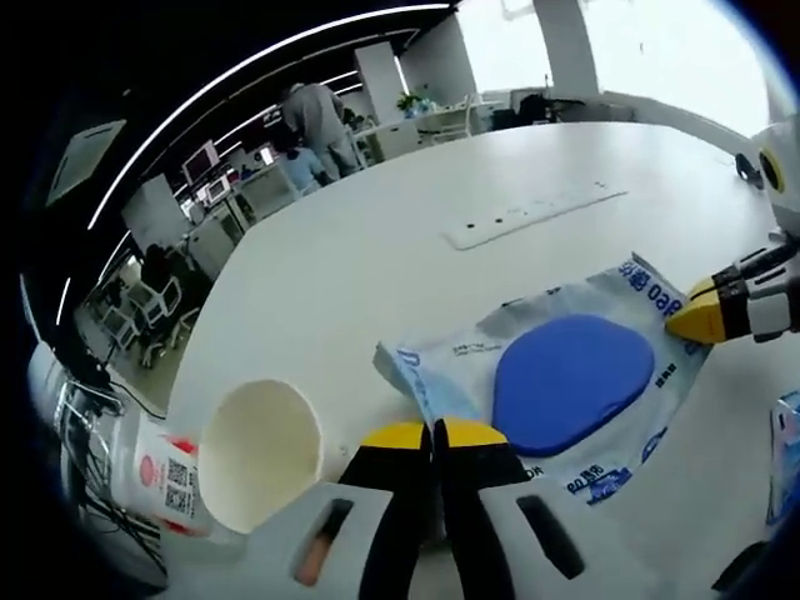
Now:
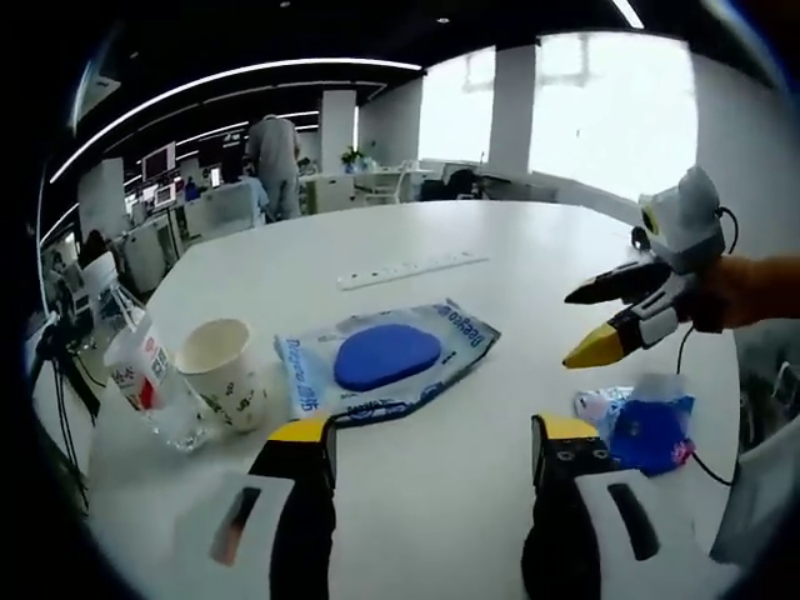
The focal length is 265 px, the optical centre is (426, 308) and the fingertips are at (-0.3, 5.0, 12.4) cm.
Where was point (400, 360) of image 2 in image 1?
[601, 390]
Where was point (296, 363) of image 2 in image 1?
[425, 400]
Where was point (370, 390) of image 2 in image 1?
[561, 454]
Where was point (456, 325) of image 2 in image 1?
[662, 311]
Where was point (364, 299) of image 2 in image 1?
[498, 260]
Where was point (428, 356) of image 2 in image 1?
[640, 378]
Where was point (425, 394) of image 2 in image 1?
[647, 451]
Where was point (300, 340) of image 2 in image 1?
[420, 353]
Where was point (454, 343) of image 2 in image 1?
[663, 345]
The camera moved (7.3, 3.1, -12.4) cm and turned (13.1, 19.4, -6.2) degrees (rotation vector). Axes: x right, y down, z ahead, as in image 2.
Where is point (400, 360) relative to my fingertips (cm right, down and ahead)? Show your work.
Same point in image 1: (601, 390)
Lens distortion: too large to triangulate
Depth by eye ≈ 25.0 cm
Right of the camera = (x − centre x) × depth ÷ focal length = (400 − 426) × 25.0 ÷ 265 = -2.5 cm
Down from the camera = (y − centre y) × depth ÷ focal length = (360 − 308) × 25.0 ÷ 265 = 4.9 cm
Offset = (right, down, depth) − fingertips = (-2.5, 4.9, 25.0) − (-0.3, 5.0, 12.4) = (-2.2, -0.1, 12.6) cm
Would the fingertips close on that exact spot? no
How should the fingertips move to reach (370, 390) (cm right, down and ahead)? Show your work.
Same point in image 1: (561, 454)
Lens distortion: too large to triangulate
Depth by eye ≈ 22.7 cm
Right of the camera ≈ -5.0 cm
Down from the camera ≈ 7.4 cm
Offset = (right, down, depth) − fingertips = (-5.0, 7.4, 22.7) − (-0.3, 5.0, 12.4) = (-4.7, 2.4, 10.3) cm
Would the fingertips close on that exact spot? no
